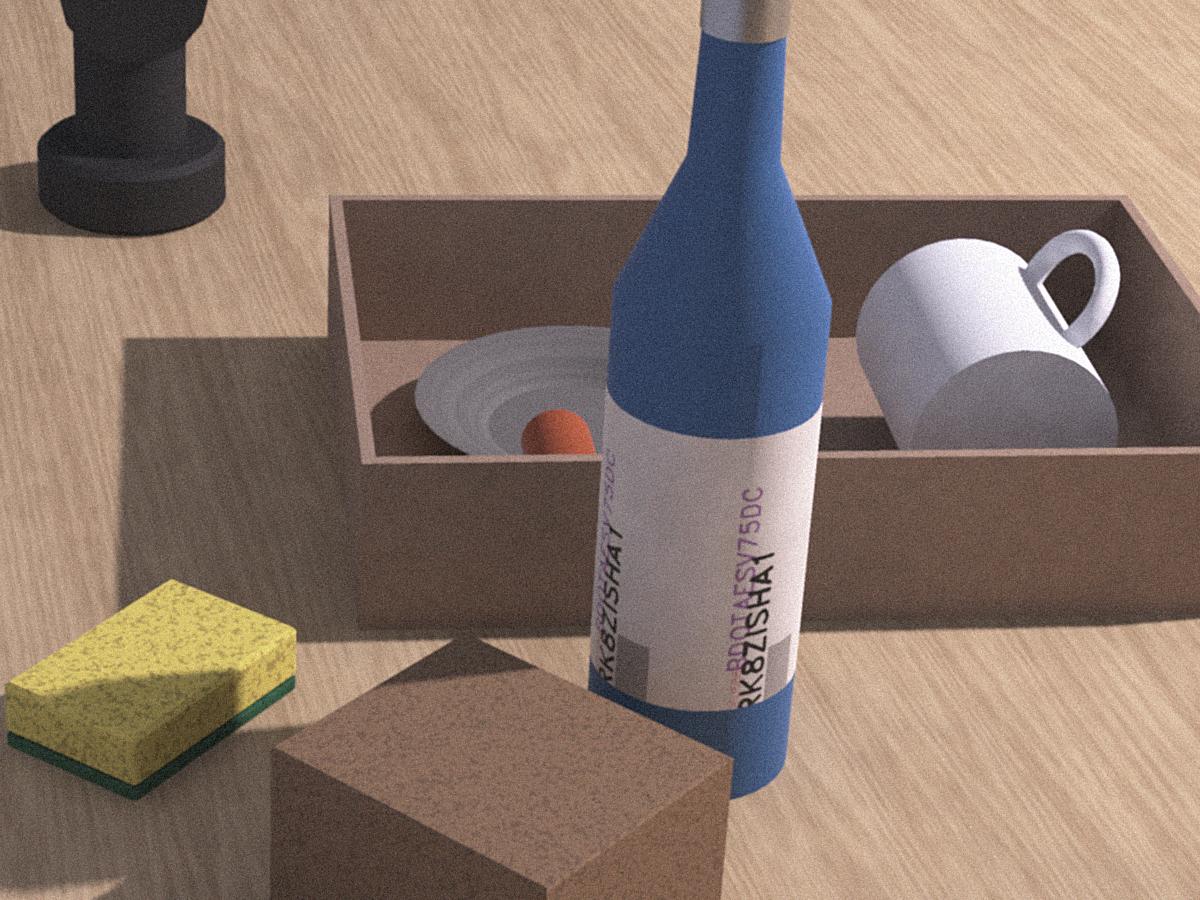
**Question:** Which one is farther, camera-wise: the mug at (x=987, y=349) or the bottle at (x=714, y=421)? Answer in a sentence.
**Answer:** Of the mug at (x=987, y=349) and the bottle at (x=714, y=421), the more remote from the camera is the mug.

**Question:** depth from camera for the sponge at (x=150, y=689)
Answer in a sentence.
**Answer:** The distance between the camera and the sponge at (x=150, y=689) comes out to 107.7 cm.

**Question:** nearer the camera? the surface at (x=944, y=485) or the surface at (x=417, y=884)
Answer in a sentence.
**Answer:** Of the surface at (x=944, y=485) and the surface at (x=417, y=884), the one in front from the camera's view is the surface at (x=417, y=884).

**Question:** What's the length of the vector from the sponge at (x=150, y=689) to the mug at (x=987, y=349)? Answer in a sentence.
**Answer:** A string stretched from the sponge at (x=150, y=689) to the mug at (x=987, y=349) would measure 37.8 cm.

